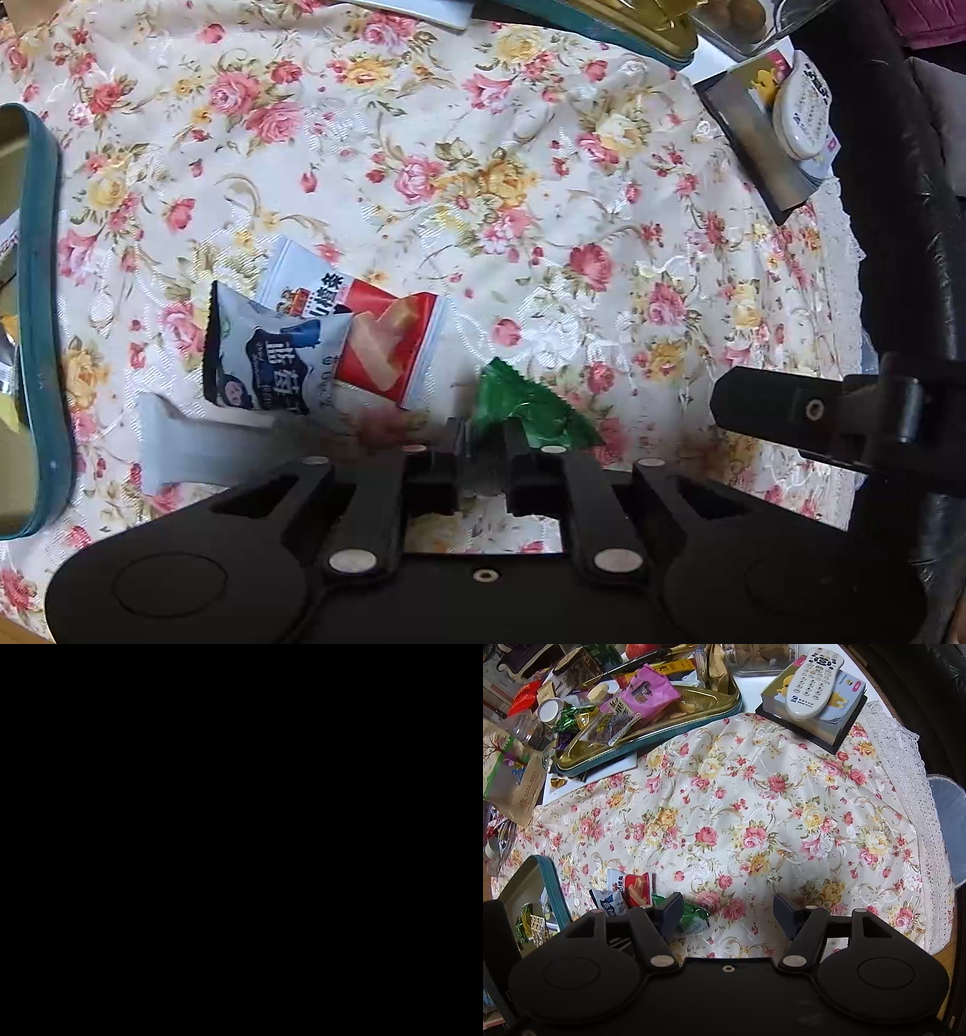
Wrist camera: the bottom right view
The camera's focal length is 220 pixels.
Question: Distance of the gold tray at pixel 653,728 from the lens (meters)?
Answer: 0.255

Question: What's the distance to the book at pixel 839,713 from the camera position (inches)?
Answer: 8.6

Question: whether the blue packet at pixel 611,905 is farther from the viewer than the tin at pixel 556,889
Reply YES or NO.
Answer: NO

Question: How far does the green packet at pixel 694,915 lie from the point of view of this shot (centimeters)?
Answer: 25.0

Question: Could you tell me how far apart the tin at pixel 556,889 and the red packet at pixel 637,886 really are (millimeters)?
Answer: 171

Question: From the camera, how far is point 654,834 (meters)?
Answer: 0.275

